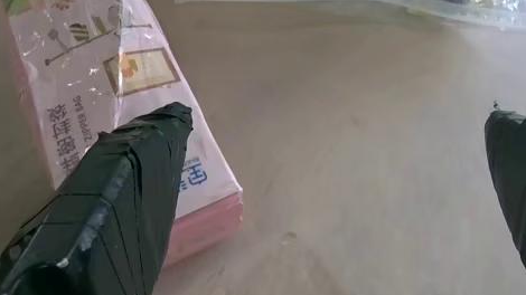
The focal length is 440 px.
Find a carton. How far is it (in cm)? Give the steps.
Position in the image: (85, 10)
Edges: (22, 67), (147, 4)
Span in pixels = √((147 - 22)² + (67 - 4)²) = 140 px
Actual span ≈ 5.8 cm
Distance = focal length · actual span / span in pixels = 440 · 5.8 / 140 = 18.2 cm
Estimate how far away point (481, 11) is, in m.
0.263
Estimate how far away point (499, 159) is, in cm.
9.7
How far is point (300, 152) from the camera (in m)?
0.211
